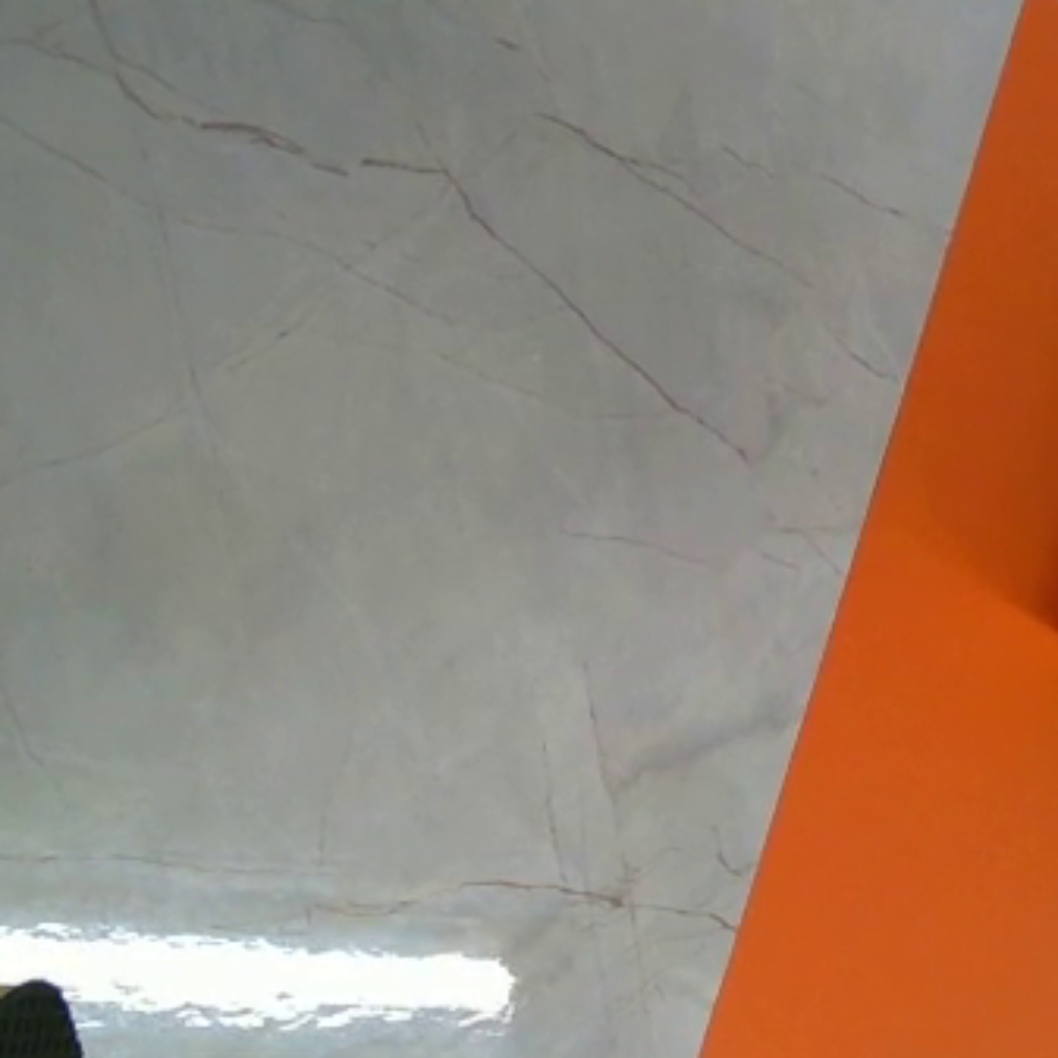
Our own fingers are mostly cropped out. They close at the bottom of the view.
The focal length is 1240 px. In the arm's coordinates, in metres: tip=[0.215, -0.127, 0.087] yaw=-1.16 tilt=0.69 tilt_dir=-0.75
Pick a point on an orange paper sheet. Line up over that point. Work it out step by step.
Orange paper sheet: at (1009, 921)
Where the gripper would land: (312, 776)
Gap right in the image ≈ 0.133 m
Gap up in the image ≈ -0.060 m
Image right, in the arm's axes = (cos(yaw), sin(yaw)) = (cos(-1.16), sin(-1.16)) = (0.399, -0.917)
Image up, in the arm's axes = (-sin(yaw), cos(yaw)) = (0.917, 0.399)
Move = gap right * image right + gap up * image up = 0.133 * (0.399, -0.917) + (-0.060) * (0.917, 0.399) = (-0.002, -0.146) m
Target = tip + move = (0.215, -0.127) + (-0.002, -0.146) = (0.213, -0.273) m
Distance to move = sqrt((-0.002)^2 + (-0.146)^2) = 0.146 m
Already lined up (within 0.02 m)? 0.146 >= 0.02, so no
